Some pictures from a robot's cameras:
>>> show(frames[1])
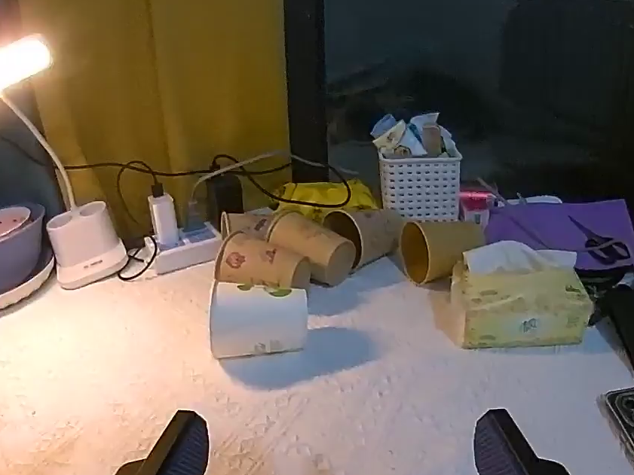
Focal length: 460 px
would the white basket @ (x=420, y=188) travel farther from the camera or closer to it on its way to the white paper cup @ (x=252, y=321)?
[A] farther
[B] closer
B
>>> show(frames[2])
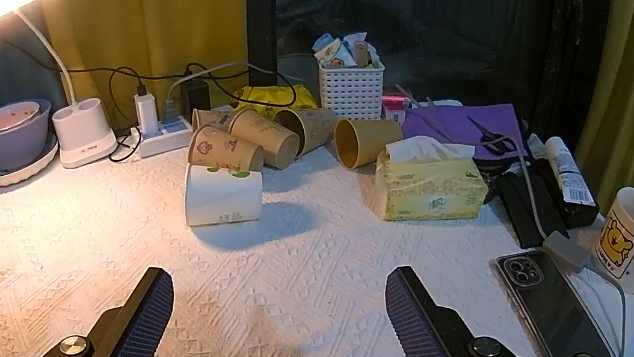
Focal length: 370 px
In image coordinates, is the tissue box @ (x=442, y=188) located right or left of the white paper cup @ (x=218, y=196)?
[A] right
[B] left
A
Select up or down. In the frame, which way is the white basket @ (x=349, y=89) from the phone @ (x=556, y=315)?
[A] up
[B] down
A
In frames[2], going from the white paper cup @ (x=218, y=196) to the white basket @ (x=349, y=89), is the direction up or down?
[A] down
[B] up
B
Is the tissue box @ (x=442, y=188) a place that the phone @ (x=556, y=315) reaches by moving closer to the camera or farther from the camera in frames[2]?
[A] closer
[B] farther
B
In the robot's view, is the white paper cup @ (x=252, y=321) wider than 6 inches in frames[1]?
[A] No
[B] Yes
A
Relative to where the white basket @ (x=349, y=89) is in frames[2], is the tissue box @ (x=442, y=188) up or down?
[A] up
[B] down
B
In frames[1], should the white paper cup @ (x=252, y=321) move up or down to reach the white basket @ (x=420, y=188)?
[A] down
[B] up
B
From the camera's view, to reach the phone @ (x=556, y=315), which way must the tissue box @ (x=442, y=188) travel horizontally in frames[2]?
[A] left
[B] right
B
